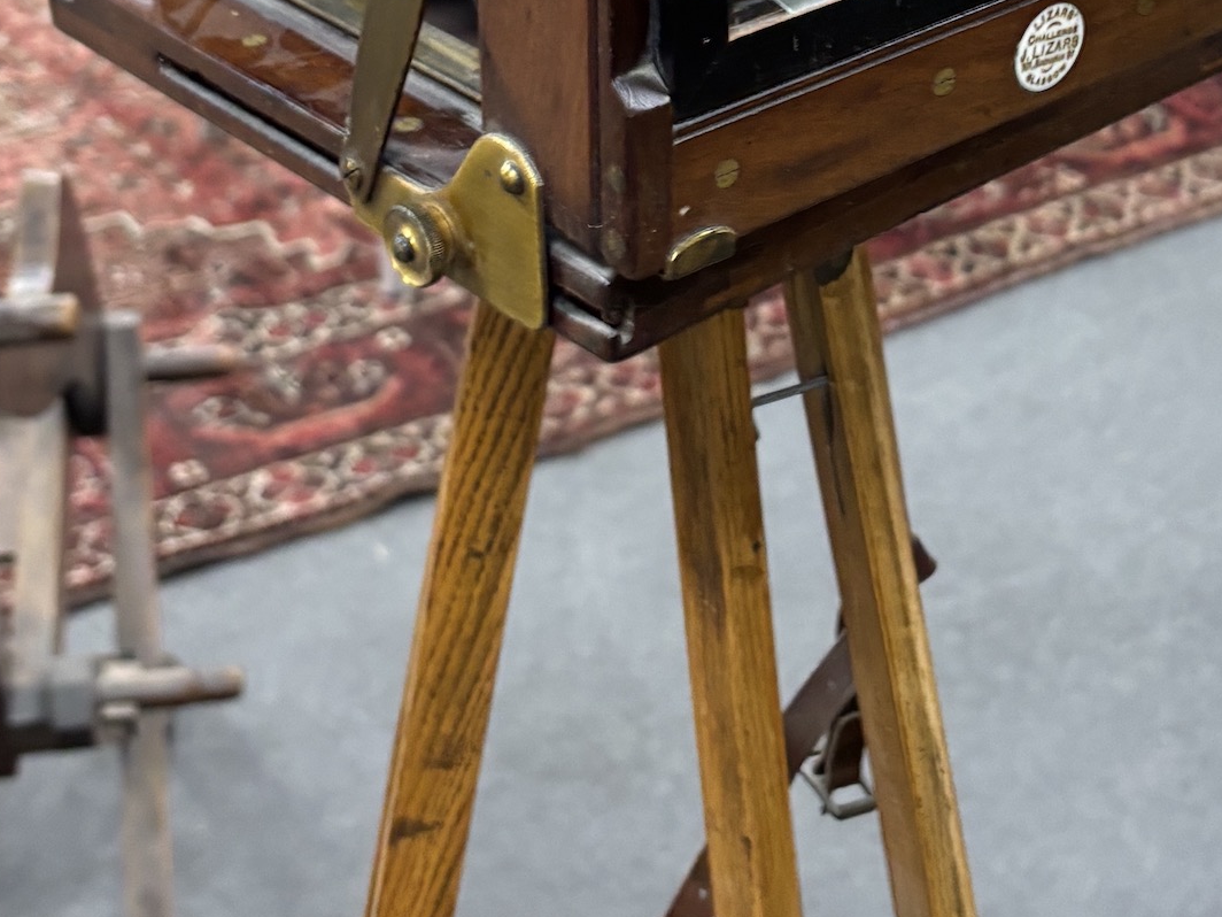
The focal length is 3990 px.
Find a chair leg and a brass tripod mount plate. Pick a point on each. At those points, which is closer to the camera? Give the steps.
Chair leg: at (148, 793), depth ~ 178.8 cm
Brass tripod mount plate: at (470, 229), depth ~ 86.1 cm
Compare the depths: 86.1 < 178.8
Closer to the camera: brass tripod mount plate
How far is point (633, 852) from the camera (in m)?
1.904
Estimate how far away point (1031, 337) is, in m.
2.468
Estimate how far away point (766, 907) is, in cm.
95.5
